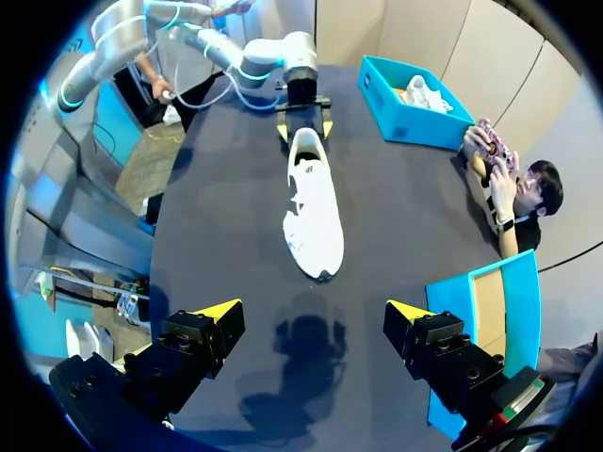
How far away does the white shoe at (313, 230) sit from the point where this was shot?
The range from the camera to the white shoe at (313, 230) is 329 millimeters.
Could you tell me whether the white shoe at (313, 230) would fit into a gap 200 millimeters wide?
yep
